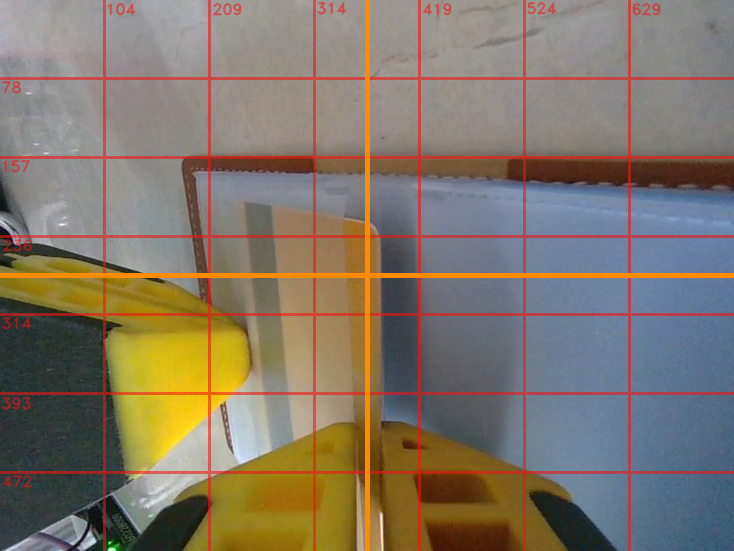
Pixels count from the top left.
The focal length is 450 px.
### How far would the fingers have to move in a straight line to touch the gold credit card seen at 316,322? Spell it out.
three centimetres

